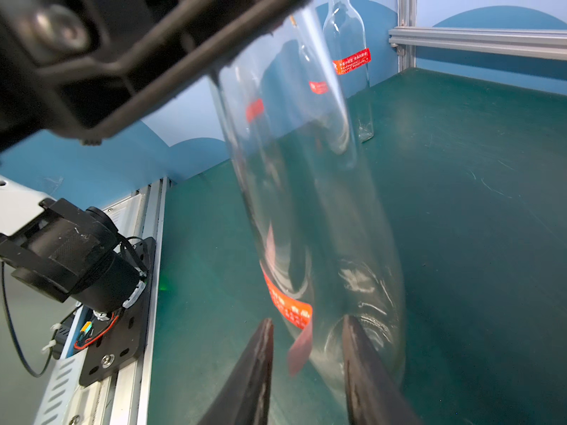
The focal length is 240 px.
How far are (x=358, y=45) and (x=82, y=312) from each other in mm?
574

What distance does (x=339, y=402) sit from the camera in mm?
212

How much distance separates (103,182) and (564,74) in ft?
3.135

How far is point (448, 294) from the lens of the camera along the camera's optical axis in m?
0.235

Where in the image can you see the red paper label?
(288, 305)

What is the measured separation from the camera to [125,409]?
10.90 inches

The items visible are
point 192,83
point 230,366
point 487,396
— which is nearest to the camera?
point 192,83

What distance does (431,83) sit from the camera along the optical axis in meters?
0.544

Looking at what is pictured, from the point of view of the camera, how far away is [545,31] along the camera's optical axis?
34.6 cm

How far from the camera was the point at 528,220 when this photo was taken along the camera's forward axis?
254 millimetres

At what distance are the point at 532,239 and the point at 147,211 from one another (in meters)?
0.644

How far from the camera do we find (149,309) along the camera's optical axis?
359 millimetres

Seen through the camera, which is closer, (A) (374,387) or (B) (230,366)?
(A) (374,387)

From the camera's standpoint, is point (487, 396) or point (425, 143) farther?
point (425, 143)

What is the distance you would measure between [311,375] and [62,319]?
39.7cm

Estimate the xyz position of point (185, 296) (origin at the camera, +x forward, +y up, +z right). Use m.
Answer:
(0.352, -0.108, -0.134)

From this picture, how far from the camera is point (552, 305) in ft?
0.654

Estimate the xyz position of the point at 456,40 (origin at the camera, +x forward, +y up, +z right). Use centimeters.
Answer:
(47.4, 35.2, 38.1)

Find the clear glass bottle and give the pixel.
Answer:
(313, 183)
